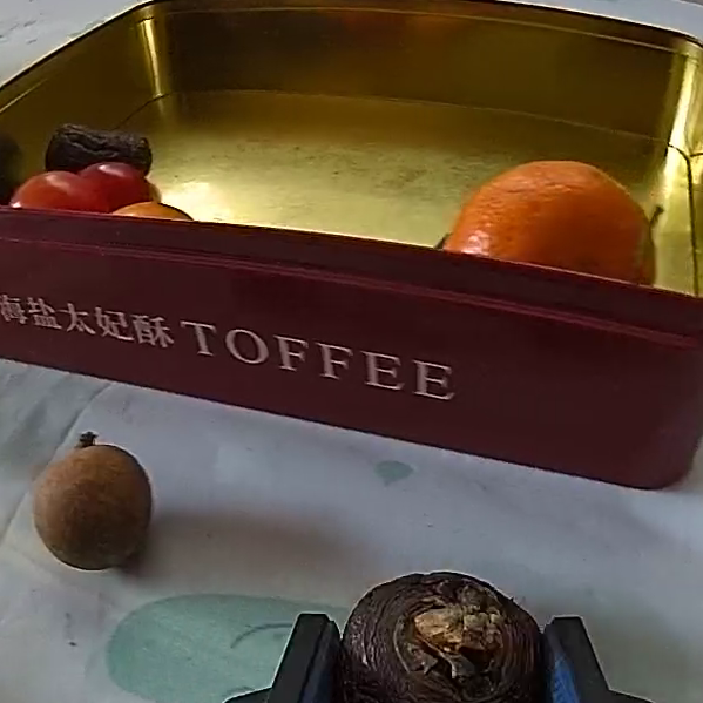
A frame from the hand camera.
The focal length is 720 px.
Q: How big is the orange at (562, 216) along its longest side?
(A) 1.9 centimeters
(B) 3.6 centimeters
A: (B)
